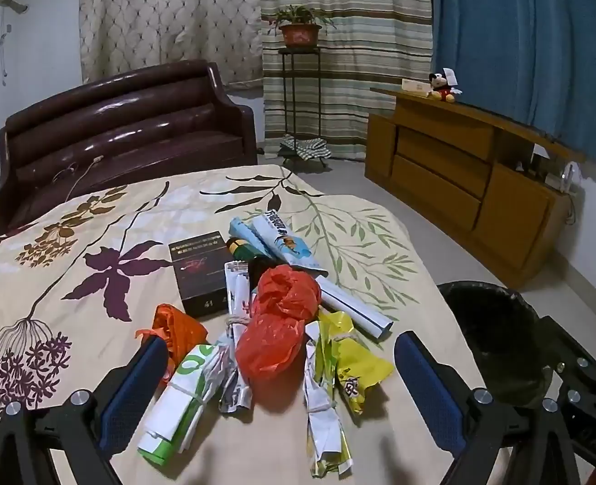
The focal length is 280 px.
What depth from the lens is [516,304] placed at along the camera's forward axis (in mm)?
343

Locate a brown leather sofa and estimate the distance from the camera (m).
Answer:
[126,136], 1.650 m

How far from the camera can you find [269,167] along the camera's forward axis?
0.552m

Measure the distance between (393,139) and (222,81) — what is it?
1.537 metres

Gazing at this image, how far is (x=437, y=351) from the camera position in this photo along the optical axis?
0.181m

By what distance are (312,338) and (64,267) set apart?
1.038 feet

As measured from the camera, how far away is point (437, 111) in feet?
3.874

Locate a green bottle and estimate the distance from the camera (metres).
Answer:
(242, 250), 0.243 metres

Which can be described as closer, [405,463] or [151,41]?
[405,463]

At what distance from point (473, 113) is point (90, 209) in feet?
4.563

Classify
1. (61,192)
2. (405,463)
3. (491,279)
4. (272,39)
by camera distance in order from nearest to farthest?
(405,463)
(491,279)
(61,192)
(272,39)

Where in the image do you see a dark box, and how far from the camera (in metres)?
[203,273], 0.225 metres

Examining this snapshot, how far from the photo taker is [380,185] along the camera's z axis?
1.878 meters

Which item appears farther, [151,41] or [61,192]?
[151,41]

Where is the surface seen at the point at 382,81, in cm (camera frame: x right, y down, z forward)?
(67.3, -125.5, 185.4)

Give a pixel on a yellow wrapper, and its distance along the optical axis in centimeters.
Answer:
(349, 364), 16.0 centimeters

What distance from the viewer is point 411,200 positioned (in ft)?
5.305

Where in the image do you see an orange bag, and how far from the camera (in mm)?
(178, 328), 165 mm

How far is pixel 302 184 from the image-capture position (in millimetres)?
515

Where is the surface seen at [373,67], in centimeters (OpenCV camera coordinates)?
(60.0, -135.8, 181.7)

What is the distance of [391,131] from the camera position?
159.4 centimetres

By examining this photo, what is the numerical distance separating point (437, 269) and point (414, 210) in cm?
54.4

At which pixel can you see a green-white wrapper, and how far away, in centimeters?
(180, 405), 12.5 centimeters
